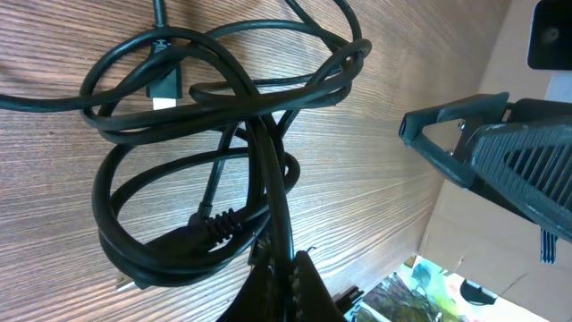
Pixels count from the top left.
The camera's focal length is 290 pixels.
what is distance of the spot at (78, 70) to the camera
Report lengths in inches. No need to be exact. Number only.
6
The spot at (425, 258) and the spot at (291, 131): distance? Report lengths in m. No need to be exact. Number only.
0.78
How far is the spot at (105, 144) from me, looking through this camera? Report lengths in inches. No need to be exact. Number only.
7
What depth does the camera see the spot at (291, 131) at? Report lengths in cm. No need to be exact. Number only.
29
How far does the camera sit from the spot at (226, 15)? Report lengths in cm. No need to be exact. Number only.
20
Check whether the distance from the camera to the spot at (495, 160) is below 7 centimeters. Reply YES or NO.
NO
